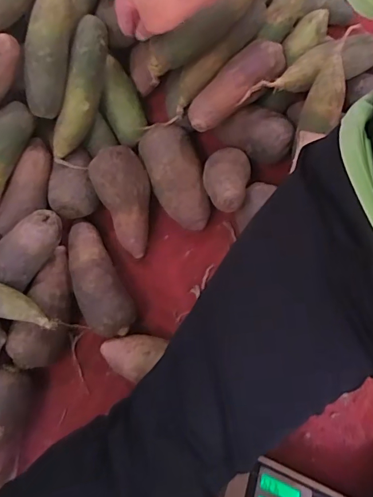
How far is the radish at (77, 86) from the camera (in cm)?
62.6
